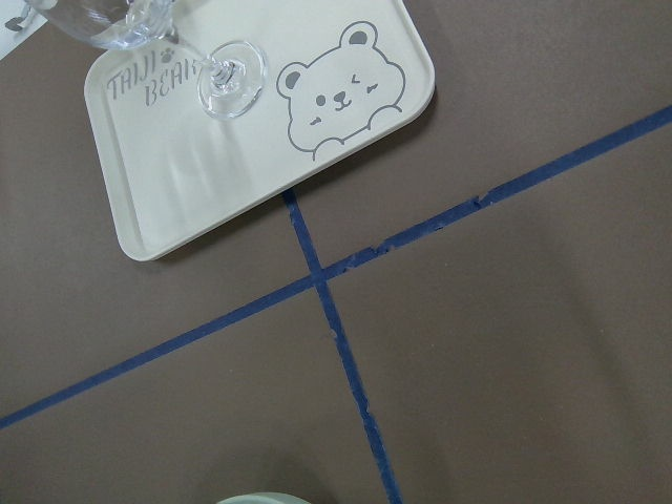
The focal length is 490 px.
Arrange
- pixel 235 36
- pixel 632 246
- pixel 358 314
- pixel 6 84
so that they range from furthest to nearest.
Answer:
pixel 6 84, pixel 235 36, pixel 358 314, pixel 632 246

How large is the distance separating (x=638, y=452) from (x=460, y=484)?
107mm

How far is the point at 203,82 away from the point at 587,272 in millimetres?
351

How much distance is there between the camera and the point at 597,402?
11.49 inches

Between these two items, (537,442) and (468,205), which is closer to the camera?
(537,442)

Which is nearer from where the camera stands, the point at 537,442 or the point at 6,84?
the point at 537,442

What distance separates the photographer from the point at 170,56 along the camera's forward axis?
0.46 m

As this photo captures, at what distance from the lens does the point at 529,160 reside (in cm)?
32.5

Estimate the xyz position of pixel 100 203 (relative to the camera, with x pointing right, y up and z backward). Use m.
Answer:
(-0.232, 0.046, -0.475)

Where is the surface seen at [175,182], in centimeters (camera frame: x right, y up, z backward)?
(-14.6, 6.2, -43.8)

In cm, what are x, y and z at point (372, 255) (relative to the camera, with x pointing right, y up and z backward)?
(2.6, -0.4, -36.0)

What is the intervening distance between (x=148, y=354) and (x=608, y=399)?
357 mm

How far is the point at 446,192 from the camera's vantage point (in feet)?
1.13

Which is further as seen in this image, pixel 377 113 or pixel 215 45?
pixel 215 45

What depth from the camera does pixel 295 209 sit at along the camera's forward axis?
390 mm

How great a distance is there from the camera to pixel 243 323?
0.40 meters

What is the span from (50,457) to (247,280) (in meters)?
0.27

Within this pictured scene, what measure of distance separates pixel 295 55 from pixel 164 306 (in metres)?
0.24

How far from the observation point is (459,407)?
0.32 m

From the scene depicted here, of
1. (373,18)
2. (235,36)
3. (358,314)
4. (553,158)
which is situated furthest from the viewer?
(235,36)

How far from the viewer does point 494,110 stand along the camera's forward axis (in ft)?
1.11

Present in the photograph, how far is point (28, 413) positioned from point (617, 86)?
0.57 m

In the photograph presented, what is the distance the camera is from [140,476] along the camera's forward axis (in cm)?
41.4
